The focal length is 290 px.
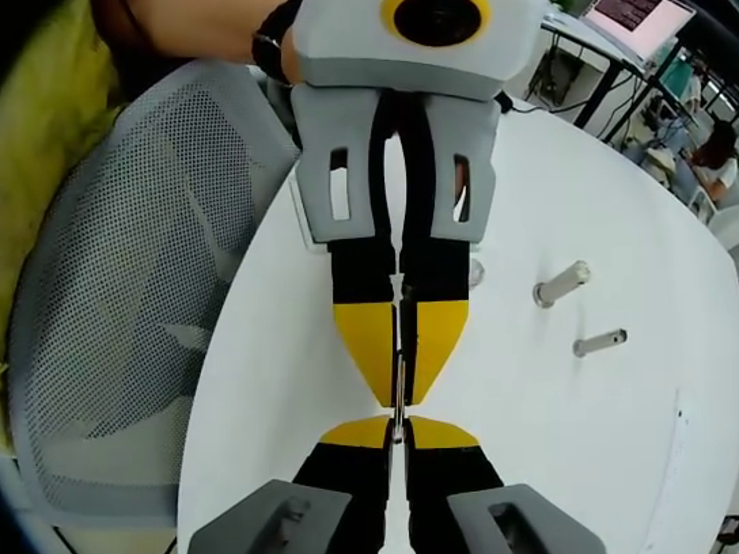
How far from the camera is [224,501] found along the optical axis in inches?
6.43

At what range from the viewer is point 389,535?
16.0 centimetres

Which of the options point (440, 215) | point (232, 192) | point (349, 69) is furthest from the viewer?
point (232, 192)

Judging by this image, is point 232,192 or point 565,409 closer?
point 565,409

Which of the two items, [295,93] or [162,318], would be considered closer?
[295,93]

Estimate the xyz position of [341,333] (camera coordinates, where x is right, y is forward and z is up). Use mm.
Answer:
(-10, 102, -20)

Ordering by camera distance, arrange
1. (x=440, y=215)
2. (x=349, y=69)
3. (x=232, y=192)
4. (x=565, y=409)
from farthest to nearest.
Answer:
(x=232, y=192) → (x=565, y=409) → (x=440, y=215) → (x=349, y=69)

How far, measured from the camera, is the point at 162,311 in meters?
0.205

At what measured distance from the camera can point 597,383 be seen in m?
0.211

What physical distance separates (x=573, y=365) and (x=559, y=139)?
0.361 meters

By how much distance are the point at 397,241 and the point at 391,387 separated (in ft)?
0.575

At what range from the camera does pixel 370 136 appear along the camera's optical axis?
96 millimetres

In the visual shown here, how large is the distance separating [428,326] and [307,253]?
0.570ft

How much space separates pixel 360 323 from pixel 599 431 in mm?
287

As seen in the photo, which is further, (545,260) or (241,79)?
(545,260)

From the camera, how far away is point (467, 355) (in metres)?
0.223

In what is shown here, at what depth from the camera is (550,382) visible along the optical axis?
0.213 metres

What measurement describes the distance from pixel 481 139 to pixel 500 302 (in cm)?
18.0

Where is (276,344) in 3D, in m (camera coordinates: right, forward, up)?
(-0.076, 0.222, -0.054)

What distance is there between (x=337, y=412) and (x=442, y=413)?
82 mm

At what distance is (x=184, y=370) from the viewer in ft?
0.744

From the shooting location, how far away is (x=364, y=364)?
0.104 m

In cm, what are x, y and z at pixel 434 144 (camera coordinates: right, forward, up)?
(2.3, 9.7, 5.0)
